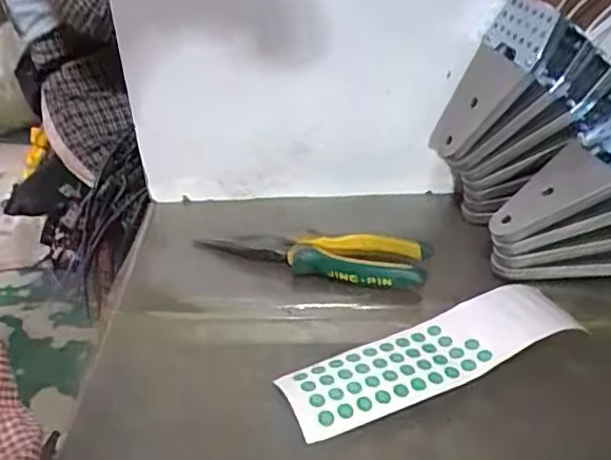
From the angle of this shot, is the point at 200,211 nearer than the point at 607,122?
No

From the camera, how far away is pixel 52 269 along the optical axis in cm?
177.2

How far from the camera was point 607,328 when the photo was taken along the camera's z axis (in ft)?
1.370

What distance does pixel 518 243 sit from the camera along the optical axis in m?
0.448

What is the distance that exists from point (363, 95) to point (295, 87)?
0.071 m

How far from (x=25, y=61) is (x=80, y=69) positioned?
15.5 centimetres

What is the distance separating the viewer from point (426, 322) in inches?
16.76

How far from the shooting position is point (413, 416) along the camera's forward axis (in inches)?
14.31

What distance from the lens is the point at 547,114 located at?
460 mm

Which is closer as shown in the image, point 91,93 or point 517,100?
point 517,100

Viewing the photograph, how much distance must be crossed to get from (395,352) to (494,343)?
0.218 ft

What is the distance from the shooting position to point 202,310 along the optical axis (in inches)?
17.22

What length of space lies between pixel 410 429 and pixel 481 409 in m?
0.047

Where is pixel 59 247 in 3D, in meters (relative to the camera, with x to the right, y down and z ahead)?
(-0.759, 0.054, 1.817)

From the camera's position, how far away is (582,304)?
1.448 feet

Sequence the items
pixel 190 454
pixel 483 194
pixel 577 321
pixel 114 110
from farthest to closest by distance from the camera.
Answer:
pixel 114 110 → pixel 483 194 → pixel 577 321 → pixel 190 454

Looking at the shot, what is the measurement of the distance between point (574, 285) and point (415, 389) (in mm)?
178

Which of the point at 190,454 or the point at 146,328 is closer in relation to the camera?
the point at 190,454

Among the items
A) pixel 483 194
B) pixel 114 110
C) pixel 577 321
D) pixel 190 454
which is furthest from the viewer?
pixel 114 110

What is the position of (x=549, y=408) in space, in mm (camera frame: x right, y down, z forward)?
(149, 109, 361)

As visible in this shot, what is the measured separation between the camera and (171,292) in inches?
18.24

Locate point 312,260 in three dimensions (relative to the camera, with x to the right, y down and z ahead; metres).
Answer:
(0.006, 0.024, 0.474)

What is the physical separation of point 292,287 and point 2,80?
7.573 feet
